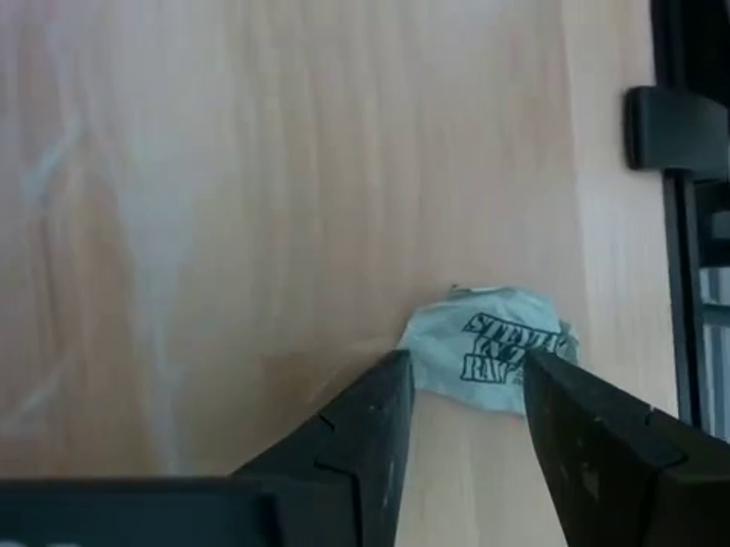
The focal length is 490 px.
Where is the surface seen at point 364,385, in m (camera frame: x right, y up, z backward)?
(0.000, -0.019, -0.085)

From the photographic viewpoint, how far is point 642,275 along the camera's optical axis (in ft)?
0.474

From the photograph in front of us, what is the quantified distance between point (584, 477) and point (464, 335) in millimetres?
44

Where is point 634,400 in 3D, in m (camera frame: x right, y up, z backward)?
(0.043, -0.020, -0.074)

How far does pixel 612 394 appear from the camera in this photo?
0.251 ft

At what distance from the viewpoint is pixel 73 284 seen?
90 millimetres

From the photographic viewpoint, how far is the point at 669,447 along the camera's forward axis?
0.193 feet

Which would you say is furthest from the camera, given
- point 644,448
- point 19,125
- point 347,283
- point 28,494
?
point 347,283

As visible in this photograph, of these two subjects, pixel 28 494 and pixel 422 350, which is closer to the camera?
pixel 28 494

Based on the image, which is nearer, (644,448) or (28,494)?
(28,494)

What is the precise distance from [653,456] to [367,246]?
69mm

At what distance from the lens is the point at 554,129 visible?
0.128m

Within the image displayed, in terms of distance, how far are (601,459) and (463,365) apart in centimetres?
4.7

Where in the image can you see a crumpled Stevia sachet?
[490,350]

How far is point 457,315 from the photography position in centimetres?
11.1

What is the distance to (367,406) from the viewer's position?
0.253ft

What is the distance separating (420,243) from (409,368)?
0.029 meters

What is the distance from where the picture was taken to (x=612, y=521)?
65 millimetres
